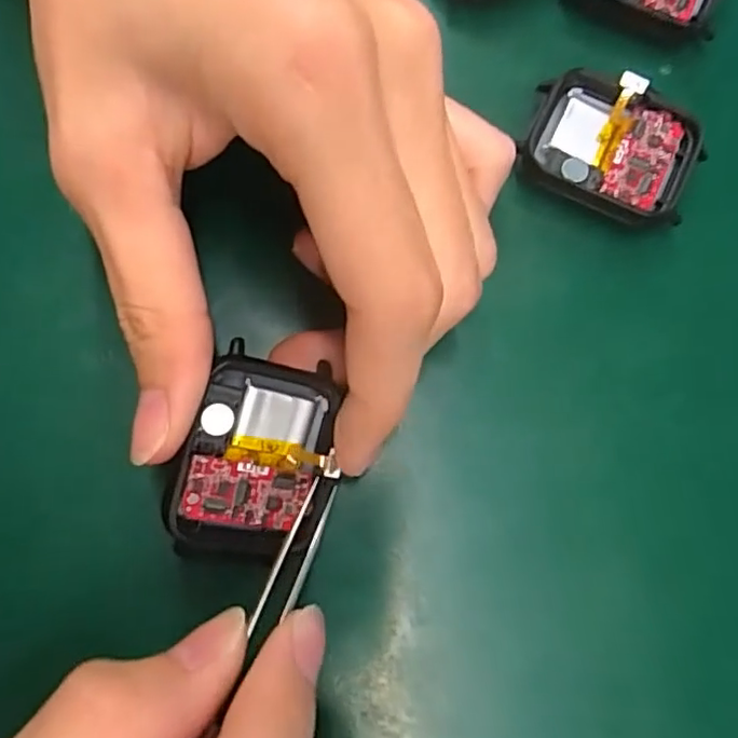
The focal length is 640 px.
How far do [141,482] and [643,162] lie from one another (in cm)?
16.0

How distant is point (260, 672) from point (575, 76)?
0.560 feet

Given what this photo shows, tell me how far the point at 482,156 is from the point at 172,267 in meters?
0.08

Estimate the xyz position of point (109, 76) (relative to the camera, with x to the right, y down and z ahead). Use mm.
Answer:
(-53, -59, 123)

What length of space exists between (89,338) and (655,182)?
0.519 ft

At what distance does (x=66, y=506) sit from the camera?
16.1cm

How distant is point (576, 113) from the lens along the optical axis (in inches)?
7.09

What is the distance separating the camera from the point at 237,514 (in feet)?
0.48

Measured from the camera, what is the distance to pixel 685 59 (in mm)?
194

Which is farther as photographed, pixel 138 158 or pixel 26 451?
pixel 26 451

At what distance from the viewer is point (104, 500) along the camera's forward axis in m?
0.16

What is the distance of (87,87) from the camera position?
12.4cm

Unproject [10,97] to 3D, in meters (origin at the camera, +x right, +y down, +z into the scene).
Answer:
(-0.111, -0.084, 0.187)

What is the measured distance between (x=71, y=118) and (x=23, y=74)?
9.1 centimetres

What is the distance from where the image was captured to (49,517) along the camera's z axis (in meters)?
0.16

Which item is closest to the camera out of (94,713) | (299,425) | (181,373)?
(94,713)

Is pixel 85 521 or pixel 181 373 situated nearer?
pixel 181 373

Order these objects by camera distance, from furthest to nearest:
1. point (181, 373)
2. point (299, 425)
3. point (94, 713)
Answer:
point (299, 425) → point (181, 373) → point (94, 713)

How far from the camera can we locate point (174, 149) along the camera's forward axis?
0.13 m

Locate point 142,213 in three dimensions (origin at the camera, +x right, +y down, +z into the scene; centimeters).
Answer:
(-4.7, -3.3, 12.9)

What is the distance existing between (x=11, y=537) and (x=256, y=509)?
64 millimetres

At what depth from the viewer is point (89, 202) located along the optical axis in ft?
0.42

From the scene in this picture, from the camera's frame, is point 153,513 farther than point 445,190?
Yes
